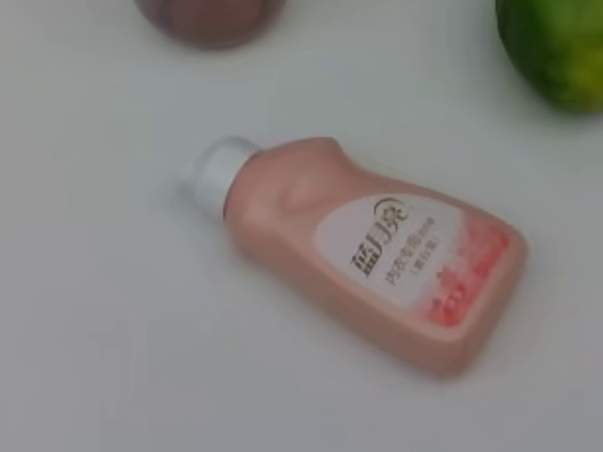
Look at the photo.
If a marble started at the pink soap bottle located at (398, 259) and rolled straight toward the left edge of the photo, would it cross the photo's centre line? Yes
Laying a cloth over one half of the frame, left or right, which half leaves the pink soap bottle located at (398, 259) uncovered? Left
